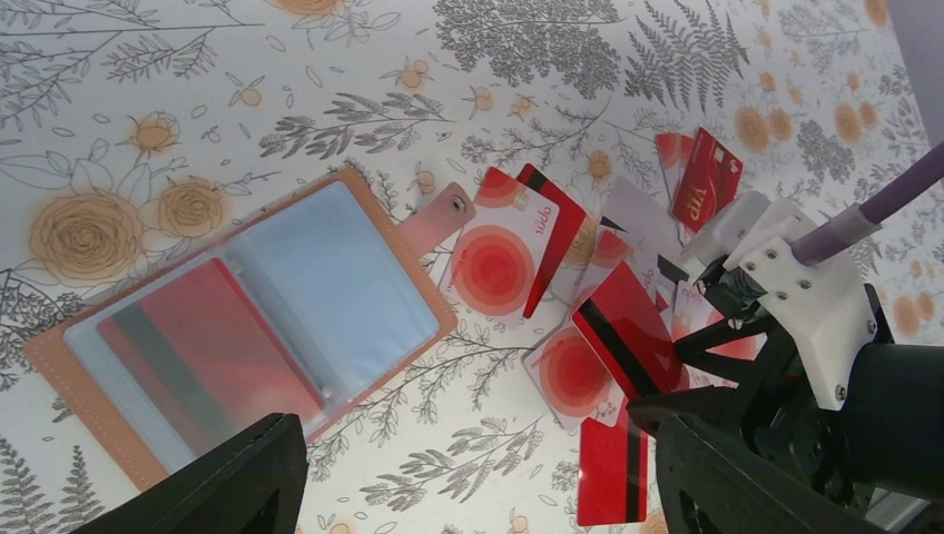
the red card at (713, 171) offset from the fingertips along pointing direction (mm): 302
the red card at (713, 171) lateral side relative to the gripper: right
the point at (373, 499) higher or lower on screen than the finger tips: lower
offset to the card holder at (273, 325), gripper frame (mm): left by 97, then down by 49, then forward by 119
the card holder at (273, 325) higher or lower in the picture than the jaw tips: higher
